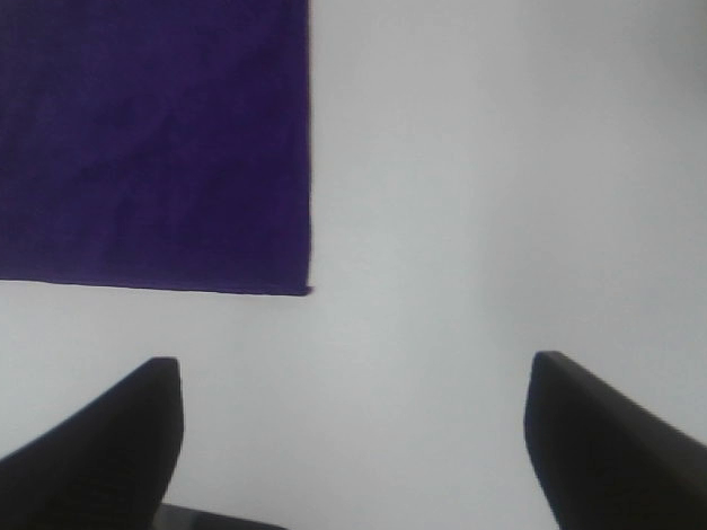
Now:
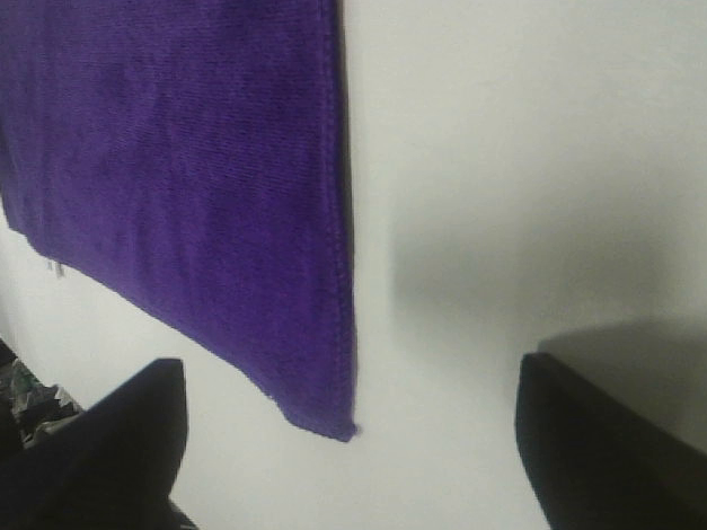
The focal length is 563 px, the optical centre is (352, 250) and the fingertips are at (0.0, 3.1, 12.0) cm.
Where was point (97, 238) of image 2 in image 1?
[50, 239]
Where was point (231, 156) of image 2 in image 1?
[228, 143]
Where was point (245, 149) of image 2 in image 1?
[240, 138]
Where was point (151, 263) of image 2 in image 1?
[125, 239]
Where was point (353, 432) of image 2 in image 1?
[308, 291]
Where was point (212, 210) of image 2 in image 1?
[206, 180]
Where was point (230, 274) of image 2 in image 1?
[215, 222]
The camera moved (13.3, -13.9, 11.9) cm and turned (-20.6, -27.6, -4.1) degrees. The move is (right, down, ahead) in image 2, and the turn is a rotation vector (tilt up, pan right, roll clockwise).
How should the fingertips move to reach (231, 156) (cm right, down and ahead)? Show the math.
Match in image 1: (228, 143)
Lens distortion: small
Without the rotation = (228, 143) rotated by (20.6, 27.6, 4.1) degrees = (528, -101)
Parallax in x = 528 - 231 = 297 px
Pixels from centre = 528 - 352 = 176 px
Depth = (focal length * move right - pixels from centre * move ahead) / parallax = (563 * 13.3 - 176 * 11.9) / 297 = (7487.9 - 2094.4) / 297 = 5393.5 / 297 = 18.2 cm
Right of the camera = (x - centre x) * depth / focal length = (231 - 352) * 18.2 / 563 = -3.9 cm
Down from the camera = (y - centre y) * depth / focal length = (156 - 250) * 18.2 / 563 = -3.0 cm
Offset = (right, down, depth) - fingertips = (-3.9, -3.0, 18.2) - (0.0, 3.1, 12.0) = (-3.9, -6.1, 6.2) cm
Between the fingers? no
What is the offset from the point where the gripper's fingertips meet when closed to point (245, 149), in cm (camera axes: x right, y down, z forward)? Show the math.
Match in image 1: (240, 138)
Lens distortion: small
Without the rotation = (240, 138) rotated by (20.6, 27.6, 4.1) degrees = (543, -109)
Parallax in x = 543 - 245 = 298 px
Pixels from centre = 543 - 352 = 191 px
Depth = (focal length * move right - pixels from centre * move ahead) / parallax = (563 * 13.3 - 191 * 11.9) / 298 = (7487.9 - 2272.9) / 298 = 5215 / 298 = 17.5 cm
Right of the camera = (x - centre x) * depth / focal length = (245 - 352) * 17.5 / 563 = -3.3 cm
Down from the camera = (y - centre y) * depth / focal length = (149 - 250) * 17.5 / 563 = -3.1 cm
Offset = (right, down, depth) - fingertips = (-3.3, -3.1, 17.5) - (0.0, 3.1, 12.0) = (-3.3, -6.2, 5.5) cm
Between the fingers? no
